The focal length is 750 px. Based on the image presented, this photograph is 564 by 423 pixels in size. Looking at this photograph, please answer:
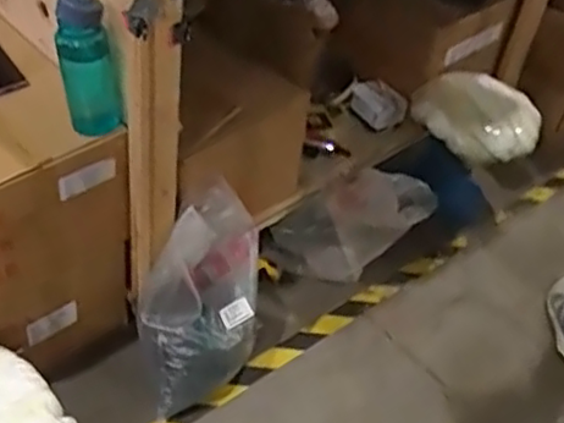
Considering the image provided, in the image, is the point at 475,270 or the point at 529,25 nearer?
the point at 475,270

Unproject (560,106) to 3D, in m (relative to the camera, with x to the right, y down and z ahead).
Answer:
(0.812, -0.298, 2.373)

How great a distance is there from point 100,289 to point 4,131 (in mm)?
358

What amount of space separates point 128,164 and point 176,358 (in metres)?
0.394

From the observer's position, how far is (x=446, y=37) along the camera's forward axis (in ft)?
6.645

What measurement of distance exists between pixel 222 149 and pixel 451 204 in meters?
0.845

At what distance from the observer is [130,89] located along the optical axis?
48.54 inches

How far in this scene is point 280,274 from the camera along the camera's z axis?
1.786 m

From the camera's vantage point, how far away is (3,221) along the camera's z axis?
119.4 cm

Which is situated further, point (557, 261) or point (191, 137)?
point (557, 261)

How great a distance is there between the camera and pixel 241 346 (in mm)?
1498

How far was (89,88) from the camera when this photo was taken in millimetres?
1240

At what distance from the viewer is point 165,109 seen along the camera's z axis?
1.282m

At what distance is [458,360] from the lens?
169.4 centimetres

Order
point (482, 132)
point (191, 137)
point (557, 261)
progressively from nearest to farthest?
point (191, 137) → point (482, 132) → point (557, 261)

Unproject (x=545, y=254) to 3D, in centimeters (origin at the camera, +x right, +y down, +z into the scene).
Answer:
(67.8, 11.9, 204.5)

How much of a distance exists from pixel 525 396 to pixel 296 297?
552 millimetres

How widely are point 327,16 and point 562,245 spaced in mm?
868

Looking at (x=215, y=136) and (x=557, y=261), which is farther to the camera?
(x=557, y=261)

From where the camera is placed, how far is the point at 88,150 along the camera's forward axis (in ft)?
4.110

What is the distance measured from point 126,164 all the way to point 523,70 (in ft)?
4.683

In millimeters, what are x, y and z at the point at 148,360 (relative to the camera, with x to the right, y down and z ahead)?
(-266, 295, 1459)

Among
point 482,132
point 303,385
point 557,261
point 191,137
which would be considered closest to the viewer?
point 191,137
